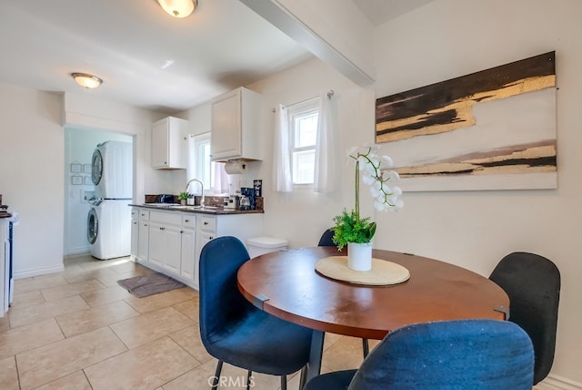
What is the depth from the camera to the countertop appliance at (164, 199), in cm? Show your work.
Edges: (155, 200), (174, 200)
True span parallel to the image plane ≈ 34.2 cm
Span in the image = 174 - 155 = 19 px
Focal length ≈ 260 px
Distance = focal length * true span / span in the image = 260 * 34.2 / 19 = 468.0 cm
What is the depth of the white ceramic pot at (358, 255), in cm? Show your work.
Edges: (360, 243), (360, 271)
True span parallel to the image plane ≈ 13.1 cm
Span in the image = 271 - 243 = 28 px
Distance = focal length * true span / span in the image = 260 * 13.1 / 28 = 121.6 cm
